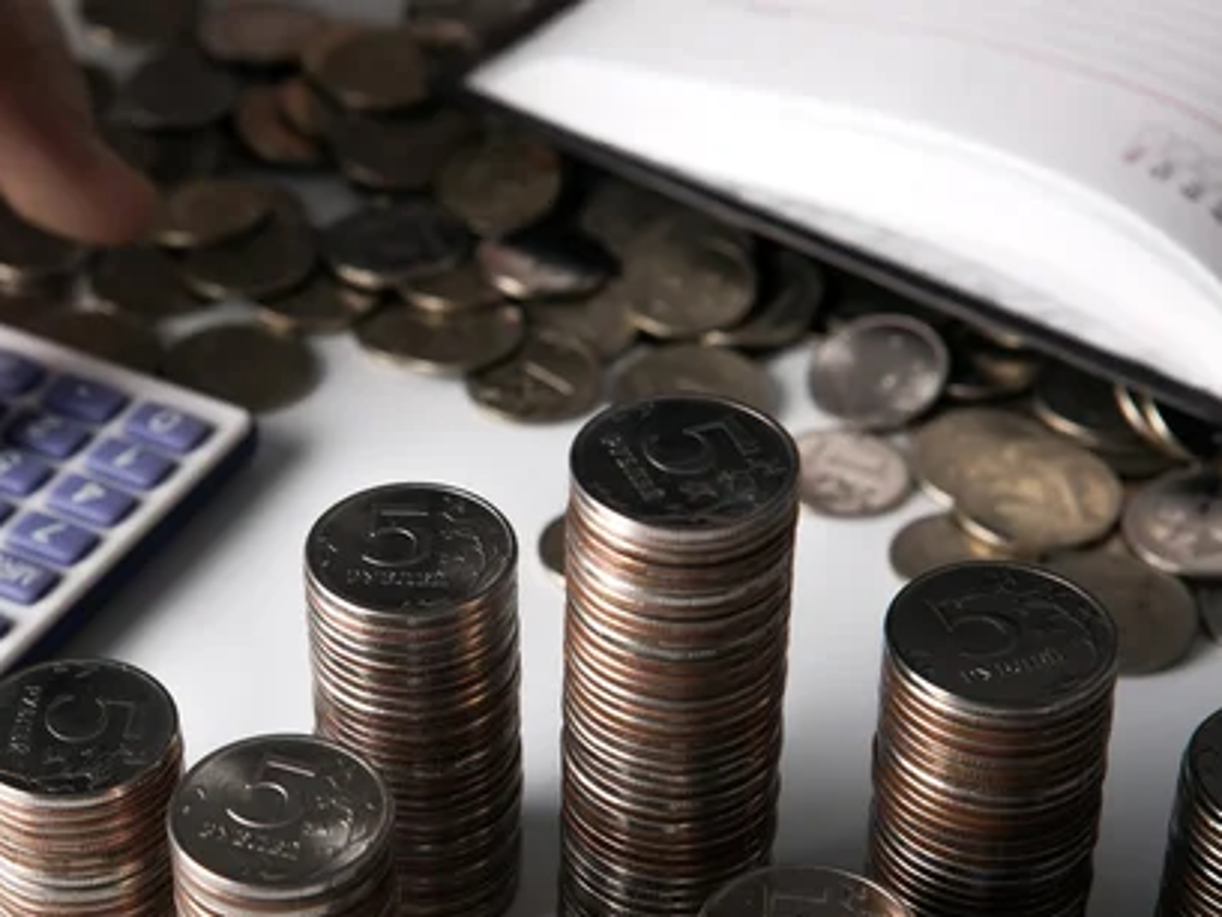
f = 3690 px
(1) depth check: point [920, 777] vs the russian coin at [441, 337], which is farther
A) point [920, 777] B) the russian coin at [441, 337]
Solution: B)
(2) please estimate depth for the scattered coin at [852, 471]
A) 42.2 inches B) 87.5 inches C) 9.8 inches D) 20.3 inches
Solution: D)
(3) Point [920, 777] to the scattered coin at [852, 471], how far?
A) 1.3 inches B) 4.3 inches C) 2.3 inches D) 7.9 inches
Solution: B)
